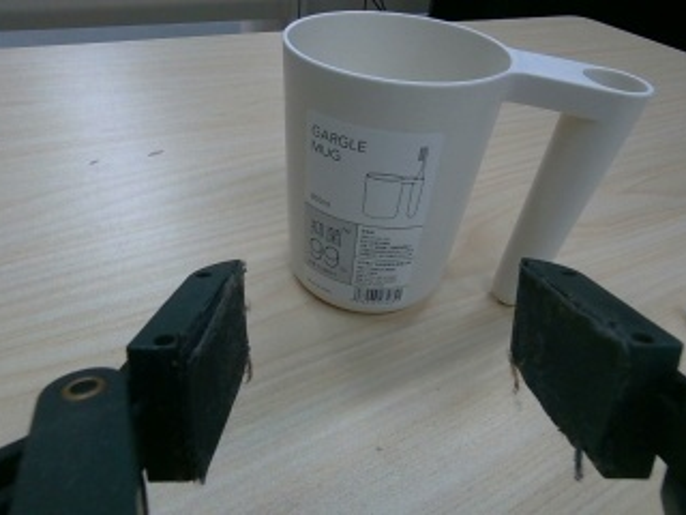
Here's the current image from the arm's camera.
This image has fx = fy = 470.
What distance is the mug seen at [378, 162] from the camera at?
0.142 m.
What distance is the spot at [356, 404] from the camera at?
0.159 m.
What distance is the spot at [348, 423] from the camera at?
0.153 m.
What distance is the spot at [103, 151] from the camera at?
0.276 m.
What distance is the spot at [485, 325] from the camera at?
0.193 m.
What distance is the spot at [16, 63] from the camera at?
0.368 m.
